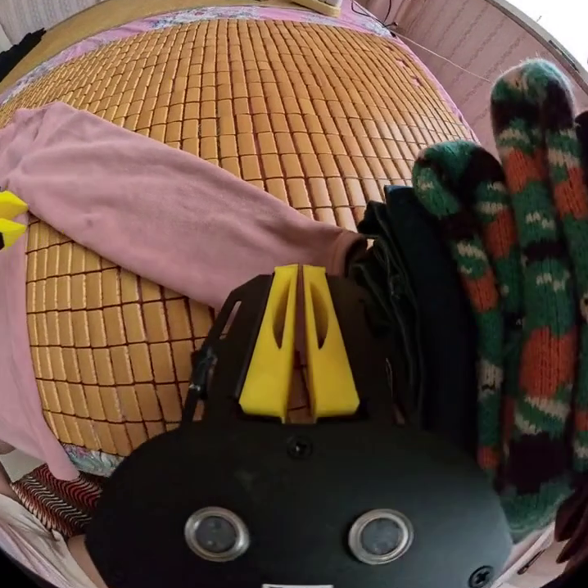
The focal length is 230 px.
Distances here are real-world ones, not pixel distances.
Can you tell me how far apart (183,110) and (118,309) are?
291 mm

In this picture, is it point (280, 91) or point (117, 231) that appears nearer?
point (117, 231)

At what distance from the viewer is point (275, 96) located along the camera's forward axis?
27.6 centimetres

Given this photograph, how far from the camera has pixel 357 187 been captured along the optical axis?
10.72 inches

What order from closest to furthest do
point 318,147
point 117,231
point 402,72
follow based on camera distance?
1. point 117,231
2. point 318,147
3. point 402,72

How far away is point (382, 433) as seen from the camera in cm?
5.0

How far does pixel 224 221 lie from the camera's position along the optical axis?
0.739 ft

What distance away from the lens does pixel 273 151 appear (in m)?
0.259

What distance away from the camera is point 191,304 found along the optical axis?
223mm

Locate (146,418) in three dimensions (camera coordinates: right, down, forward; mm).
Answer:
(-156, 136, 197)

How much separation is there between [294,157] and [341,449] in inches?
11.92

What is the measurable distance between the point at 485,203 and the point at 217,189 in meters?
0.246

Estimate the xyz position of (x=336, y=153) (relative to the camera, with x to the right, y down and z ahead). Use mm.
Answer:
(59, -193, 276)

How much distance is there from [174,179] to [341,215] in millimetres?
203

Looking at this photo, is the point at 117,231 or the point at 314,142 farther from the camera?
the point at 314,142

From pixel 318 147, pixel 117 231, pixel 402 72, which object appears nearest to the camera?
pixel 117 231

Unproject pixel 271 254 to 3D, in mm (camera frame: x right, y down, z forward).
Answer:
(-23, -40, 230)

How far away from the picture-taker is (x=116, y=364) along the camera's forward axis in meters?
0.200

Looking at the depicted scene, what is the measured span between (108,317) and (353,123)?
43.0 cm

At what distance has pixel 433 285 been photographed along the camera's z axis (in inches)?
4.91

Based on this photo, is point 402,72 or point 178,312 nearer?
point 178,312

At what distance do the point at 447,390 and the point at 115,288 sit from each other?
30.6cm

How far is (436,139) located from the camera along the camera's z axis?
33.0cm
